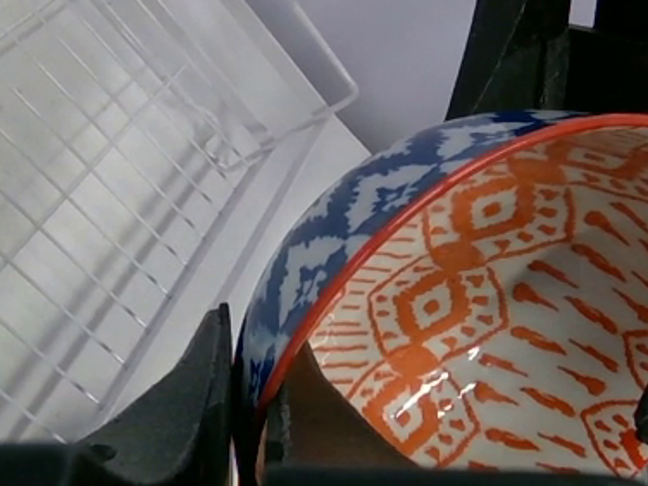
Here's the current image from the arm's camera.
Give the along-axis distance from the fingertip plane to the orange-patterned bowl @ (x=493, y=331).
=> Looks like 0.015 metres.
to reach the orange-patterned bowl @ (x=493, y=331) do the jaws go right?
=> yes
